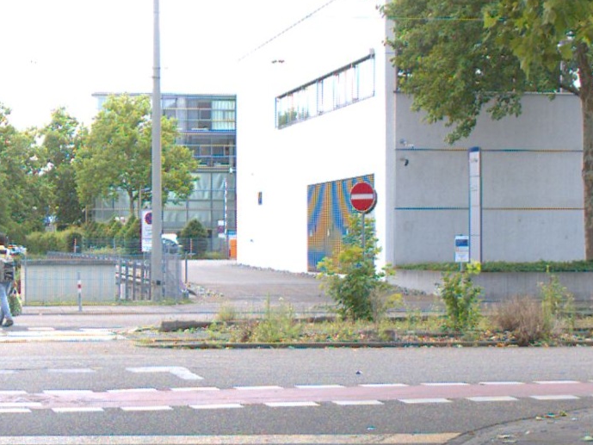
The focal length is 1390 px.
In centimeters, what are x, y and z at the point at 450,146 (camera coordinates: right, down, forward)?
(505, -238, 4697)

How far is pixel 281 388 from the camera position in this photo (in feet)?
49.2

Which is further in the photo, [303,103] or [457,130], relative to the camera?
[303,103]

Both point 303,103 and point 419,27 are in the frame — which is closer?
point 419,27

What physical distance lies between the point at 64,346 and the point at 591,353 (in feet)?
26.0

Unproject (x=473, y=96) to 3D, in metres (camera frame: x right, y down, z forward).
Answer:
(4.76, -3.22, 38.36)

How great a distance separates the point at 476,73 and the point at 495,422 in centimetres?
2635

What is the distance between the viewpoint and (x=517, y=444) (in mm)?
11124

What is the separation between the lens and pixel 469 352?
811 inches

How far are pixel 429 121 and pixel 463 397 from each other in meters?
25.0

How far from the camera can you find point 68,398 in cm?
1395

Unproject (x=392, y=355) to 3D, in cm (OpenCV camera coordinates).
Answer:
(136, 179, 1995)

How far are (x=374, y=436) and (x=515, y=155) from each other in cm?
3665

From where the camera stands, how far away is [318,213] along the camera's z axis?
5436 cm

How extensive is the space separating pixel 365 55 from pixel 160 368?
31.9 meters

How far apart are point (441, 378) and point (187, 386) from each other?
10.4 feet

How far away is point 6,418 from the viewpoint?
12.4 meters

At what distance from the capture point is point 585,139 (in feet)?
138

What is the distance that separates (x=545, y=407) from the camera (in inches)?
545

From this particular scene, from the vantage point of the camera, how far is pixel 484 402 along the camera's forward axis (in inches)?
553
